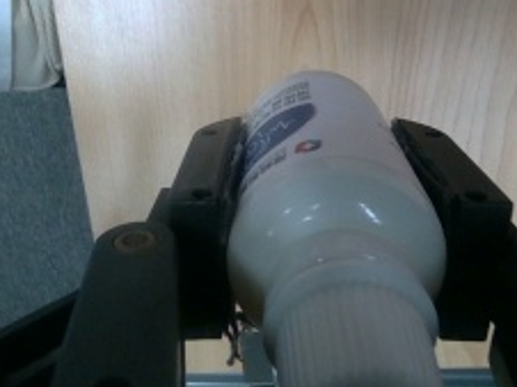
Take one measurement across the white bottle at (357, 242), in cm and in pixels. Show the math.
Physical size ~ 3.1 cm
Endpoints: (229, 242), (442, 242)
Size in pixels = 442 - 229 = 213 px
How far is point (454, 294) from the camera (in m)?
0.078
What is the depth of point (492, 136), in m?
0.276
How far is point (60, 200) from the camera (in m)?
0.983
